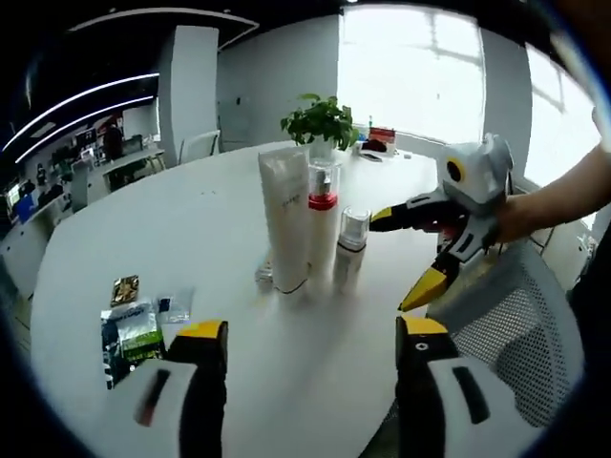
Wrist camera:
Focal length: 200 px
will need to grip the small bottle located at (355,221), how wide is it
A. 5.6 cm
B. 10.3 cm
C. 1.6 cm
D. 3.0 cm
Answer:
D
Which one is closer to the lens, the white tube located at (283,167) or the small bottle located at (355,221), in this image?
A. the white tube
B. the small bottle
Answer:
A
